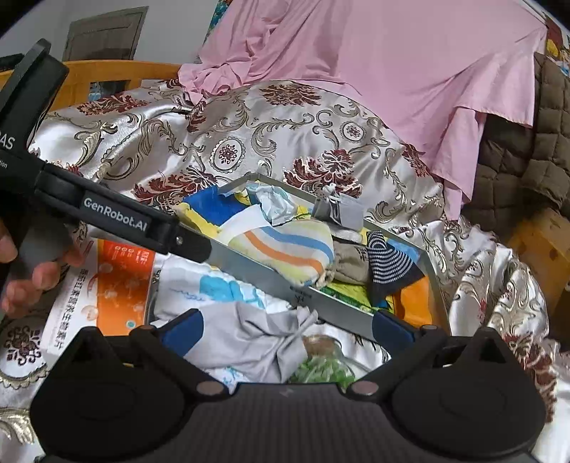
**How far from the camera would you say the spot at (x=248, y=166) is? Round it. Reply in plain English.**
I'd estimate 0.49 m.

**How far from the camera would you say the spot at (x=122, y=116) is? Round it. Reply in plain English.**
I'd estimate 0.31 m.

**How far from the camera would you say the spot at (x=132, y=326) is? Round it. Reply in plain English.**
I'd estimate 0.16 m.

**How far from the camera would you say the spot at (x=74, y=145) is? Round it. Reply in plain English.**
I'd estimate 0.24 m.

**How far from the camera would you say the spot at (x=298, y=172) is? Round it. Reply in plain English.**
I'd estimate 0.52 m.

**How far from the camera would you say the spot at (x=271, y=349) is? Round it. Reply in plain English.**
I'd estimate 0.20 m.

**Compute the depth of the spot at (x=227, y=132) in camera coordinates. Round it. Reply in plain English.**
Approximately 0.49 m.

